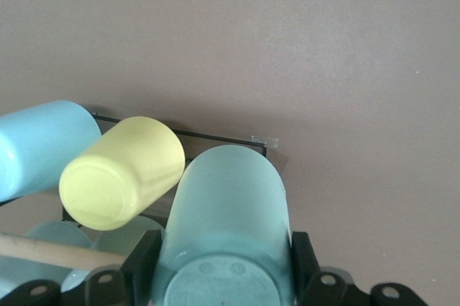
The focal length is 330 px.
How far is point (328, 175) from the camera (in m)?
0.379
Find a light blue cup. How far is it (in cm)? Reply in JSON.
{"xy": [25, 147], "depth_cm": 23.3}
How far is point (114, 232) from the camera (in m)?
0.290
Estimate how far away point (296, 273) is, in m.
0.129
